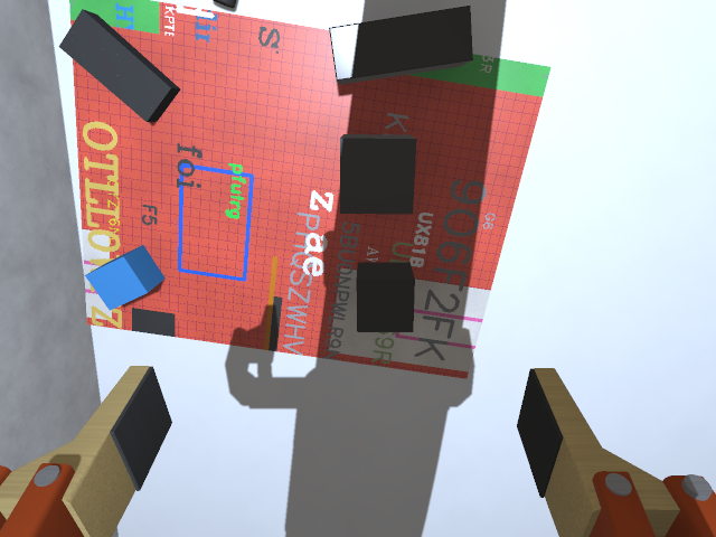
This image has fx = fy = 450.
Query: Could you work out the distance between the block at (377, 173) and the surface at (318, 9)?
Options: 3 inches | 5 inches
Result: 5 inches
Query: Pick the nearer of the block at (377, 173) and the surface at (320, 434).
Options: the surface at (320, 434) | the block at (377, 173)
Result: the block at (377, 173)
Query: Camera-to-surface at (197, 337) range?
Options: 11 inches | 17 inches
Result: 17 inches
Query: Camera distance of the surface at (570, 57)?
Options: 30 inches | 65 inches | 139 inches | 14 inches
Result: 14 inches
